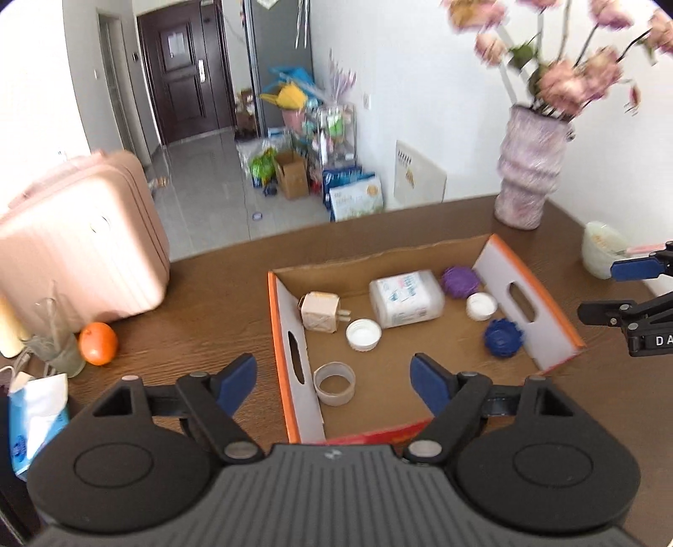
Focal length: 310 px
Query: Which is farther away in this picture, the beige plug adapter at (320, 312) or the spot at pixel (324, 207)?
A. the beige plug adapter at (320, 312)
B. the spot at pixel (324, 207)
Result: B
Query: How much distance separates the camera from the purple lid at (459, 281)?
A. 6.7 inches
B. 26.2 inches
C. 16.6 inches
D. 10.5 inches
Result: C
Query: Depth of the blue lid at (503, 338) from the viewer?
A. 13.8 inches
B. 2.0 inches
C. 7.3 inches
D. 3.9 inches
Result: A
Query: At what distance from the camera does the pink suitcase at (80, 248) appear?
A. 19.7 inches
B. 7.7 inches
C. 4.8 inches
D. 12.3 inches
Result: D
Query: quick check: the spot at pixel (173, 171) or the open cardboard box at (534, 303) closer to cam?
A. the spot at pixel (173, 171)
B. the open cardboard box at (534, 303)
Result: B
Query: Going by depth from the camera, is the white plastic container at (406, 298) the nearer one relative to the spot at pixel (279, 132)?
A. No
B. Yes
Result: B
Query: From the camera's point of view, which is nearer: the spot at pixel (379, 292) or the spot at pixel (351, 212)?
A. the spot at pixel (351, 212)
B. the spot at pixel (379, 292)
Result: B
